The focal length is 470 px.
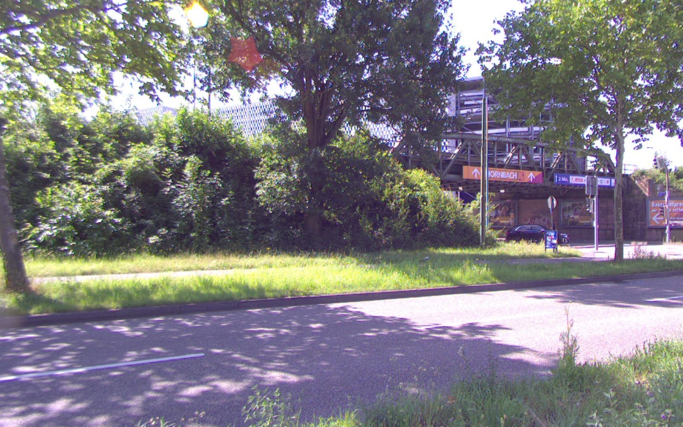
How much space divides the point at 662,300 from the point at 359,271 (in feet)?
21.6

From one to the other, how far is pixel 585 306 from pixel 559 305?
46 centimetres

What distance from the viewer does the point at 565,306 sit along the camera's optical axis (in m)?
8.38

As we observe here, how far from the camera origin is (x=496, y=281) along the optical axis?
1156cm

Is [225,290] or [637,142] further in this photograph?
[637,142]

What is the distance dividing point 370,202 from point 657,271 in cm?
1472

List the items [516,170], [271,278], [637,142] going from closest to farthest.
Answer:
[271,278] → [637,142] → [516,170]

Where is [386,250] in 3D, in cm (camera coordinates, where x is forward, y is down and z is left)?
(2129, 165, -209)

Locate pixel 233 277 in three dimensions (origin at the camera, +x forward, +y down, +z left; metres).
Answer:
(11.08, 1.42, 2.47)

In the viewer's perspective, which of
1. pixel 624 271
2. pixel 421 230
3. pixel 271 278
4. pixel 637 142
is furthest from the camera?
pixel 421 230

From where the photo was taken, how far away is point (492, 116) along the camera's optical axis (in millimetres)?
21047

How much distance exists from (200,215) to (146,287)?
12206 millimetres

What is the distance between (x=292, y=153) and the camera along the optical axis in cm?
2410

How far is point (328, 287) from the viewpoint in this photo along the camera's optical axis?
1003cm

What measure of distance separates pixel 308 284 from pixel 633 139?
1746cm

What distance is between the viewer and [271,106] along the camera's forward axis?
1861 centimetres

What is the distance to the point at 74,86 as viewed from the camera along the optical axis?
12.4m

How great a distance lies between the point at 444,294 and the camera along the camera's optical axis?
33.8 feet

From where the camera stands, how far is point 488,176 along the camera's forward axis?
38341mm

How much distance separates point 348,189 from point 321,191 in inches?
51.6

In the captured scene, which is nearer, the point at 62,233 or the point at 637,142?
the point at 62,233

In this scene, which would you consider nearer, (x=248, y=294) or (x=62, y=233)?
(x=248, y=294)

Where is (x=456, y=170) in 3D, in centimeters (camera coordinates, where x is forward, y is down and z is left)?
(3929, -349, -986)
